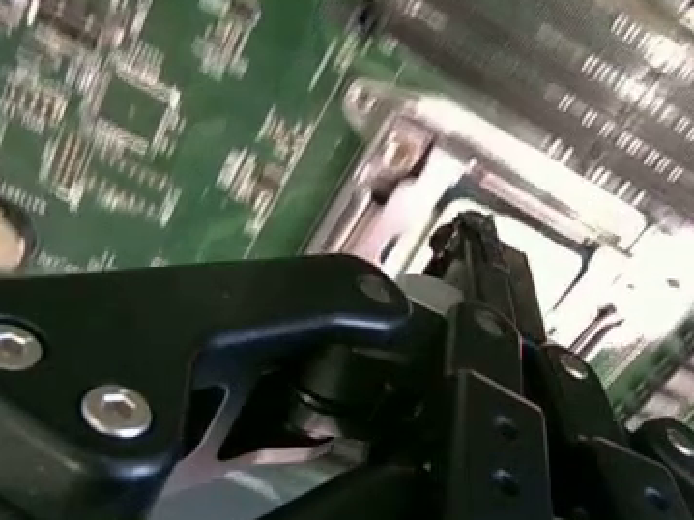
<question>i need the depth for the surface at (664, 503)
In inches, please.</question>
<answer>Roughly 3.5 inches</answer>
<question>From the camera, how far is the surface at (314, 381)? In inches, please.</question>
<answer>Roughly 4.2 inches</answer>
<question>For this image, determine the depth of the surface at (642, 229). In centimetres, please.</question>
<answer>Roughly 19.0 centimetres</answer>
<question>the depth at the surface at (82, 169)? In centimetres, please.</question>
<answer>Roughly 19.8 centimetres</answer>
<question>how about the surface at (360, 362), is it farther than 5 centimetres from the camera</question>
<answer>Yes</answer>
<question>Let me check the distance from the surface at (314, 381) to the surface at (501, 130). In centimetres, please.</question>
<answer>Roughly 9.6 centimetres</answer>
